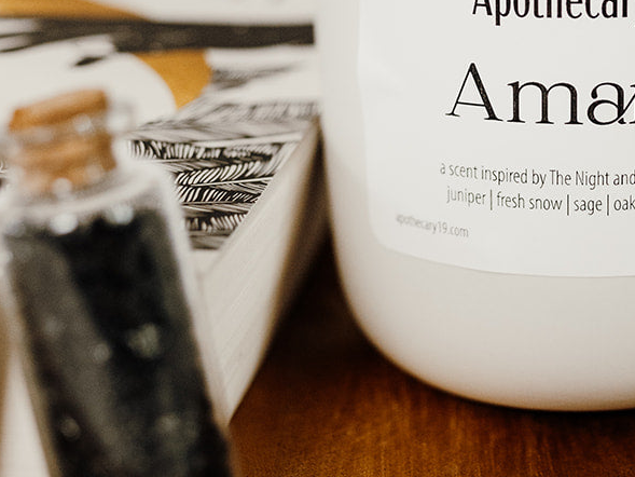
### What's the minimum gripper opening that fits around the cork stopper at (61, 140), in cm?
It's about 1.5 centimeters across.

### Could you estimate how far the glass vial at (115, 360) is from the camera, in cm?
Approximately 30.2 centimeters.

